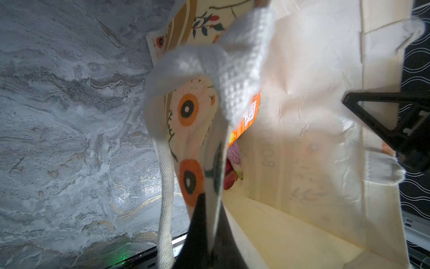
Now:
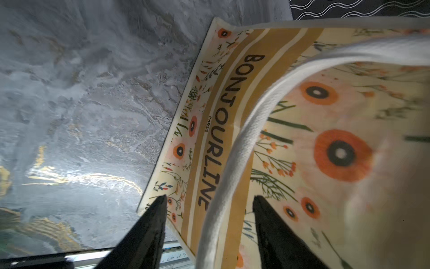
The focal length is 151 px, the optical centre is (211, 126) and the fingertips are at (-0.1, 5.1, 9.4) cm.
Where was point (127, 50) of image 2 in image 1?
[110, 123]
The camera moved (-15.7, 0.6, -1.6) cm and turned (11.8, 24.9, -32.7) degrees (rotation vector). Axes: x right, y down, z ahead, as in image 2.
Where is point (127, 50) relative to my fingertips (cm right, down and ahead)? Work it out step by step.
Match in image 1: (110, 123)
Lens distortion: small
Corrected for the turn = (110, 123) rotated by (-11.8, -24.9, 32.7) degrees = (-3, 53)
Shift in x = -3 - 127 = -130 px
Pixels from centre = -3 - 211 = -214 px
Depth = (focal length * move right - pixels from centre * move ahead) / shift = (151 * (-15.7) - (-214) * (-1.6)) / (-130) = (-2370.7 - 342.4) / (-130) = -2713.1 / (-130) = 20.9 cm
Right of the camera ≈ -11.6 cm
Down from the camera ≈ -9.8 cm
Offset = (right, down, depth) - fingertips = (-11.6, -9.8, 20.9) - (-0.1, 5.1, 9.4) = (-11.5, -14.9, 11.5) cm
Is that point where the fingertips would close? no
